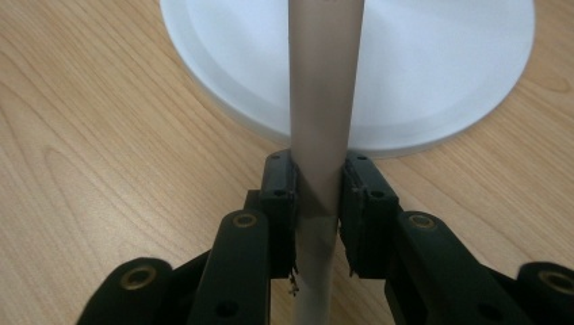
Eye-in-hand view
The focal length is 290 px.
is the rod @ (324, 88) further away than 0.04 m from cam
Yep.
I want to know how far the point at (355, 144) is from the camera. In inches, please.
Around 5.4 in.
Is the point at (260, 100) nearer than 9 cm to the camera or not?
Nope.
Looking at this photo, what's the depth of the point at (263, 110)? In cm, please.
Around 13.6 cm.
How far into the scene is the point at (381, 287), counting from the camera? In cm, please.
Around 12.6 cm.
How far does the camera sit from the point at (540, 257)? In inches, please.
Around 5.3 in.
